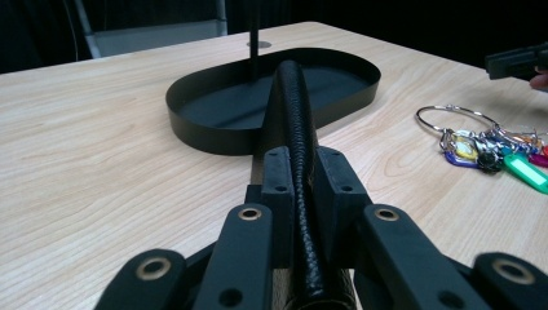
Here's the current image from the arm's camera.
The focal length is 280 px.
The camera is separated from the black oval metal tray seen at 213,133 by 0.256 m.
Depth comparison of the spot at 330,115 and the spot at 301,27: the farther is the spot at 301,27.
Taking depth into account, the black oval metal tray seen at 213,133 and the spot at 513,111 are 0.394 m apart.
In camera coordinates, the spot at 87,21 has a depth of 1.350 m.
Straight-line distance, the spot at 242,115 to the spot at 301,27: 0.448 m.
